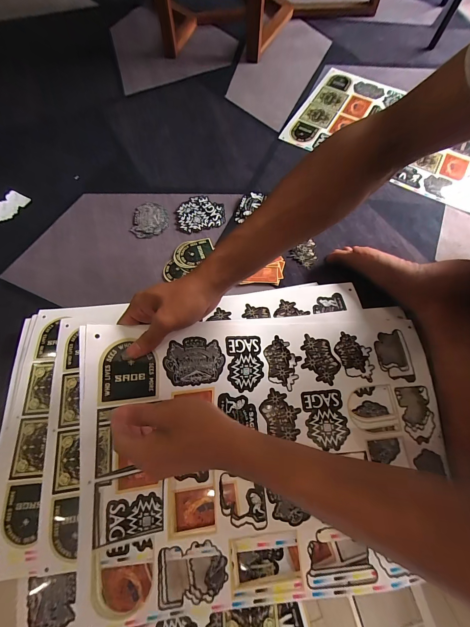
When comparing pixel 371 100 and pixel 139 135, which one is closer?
pixel 139 135

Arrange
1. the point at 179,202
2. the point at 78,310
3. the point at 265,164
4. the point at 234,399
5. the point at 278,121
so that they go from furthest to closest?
1. the point at 278,121
2. the point at 265,164
3. the point at 179,202
4. the point at 78,310
5. the point at 234,399

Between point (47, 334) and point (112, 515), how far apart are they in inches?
10.66

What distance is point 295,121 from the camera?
0.628 m

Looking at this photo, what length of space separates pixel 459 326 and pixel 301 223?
0.921 ft

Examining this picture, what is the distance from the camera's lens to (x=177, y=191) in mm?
561

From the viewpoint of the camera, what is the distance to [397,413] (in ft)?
1.232

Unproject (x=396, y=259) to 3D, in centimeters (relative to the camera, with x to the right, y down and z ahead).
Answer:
(26.0, -8.6, 42.7)

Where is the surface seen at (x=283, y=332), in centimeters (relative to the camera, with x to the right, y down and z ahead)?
(7.4, 2.9, 40.3)

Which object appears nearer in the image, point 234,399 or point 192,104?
point 234,399

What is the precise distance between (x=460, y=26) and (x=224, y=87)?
69.4 cm

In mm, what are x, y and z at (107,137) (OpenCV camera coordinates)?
(-285, -395, 597)

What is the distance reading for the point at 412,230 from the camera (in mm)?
526

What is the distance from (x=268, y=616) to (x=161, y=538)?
0.526ft

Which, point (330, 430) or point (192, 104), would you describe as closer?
point (330, 430)

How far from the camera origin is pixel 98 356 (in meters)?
0.290

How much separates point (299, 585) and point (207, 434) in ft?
0.790

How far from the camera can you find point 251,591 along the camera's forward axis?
0.303 meters

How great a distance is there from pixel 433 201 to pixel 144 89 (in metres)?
0.734

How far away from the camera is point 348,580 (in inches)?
12.13

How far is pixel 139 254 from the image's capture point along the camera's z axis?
51.1 cm

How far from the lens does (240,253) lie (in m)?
0.296

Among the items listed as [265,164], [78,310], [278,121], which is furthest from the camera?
[278,121]
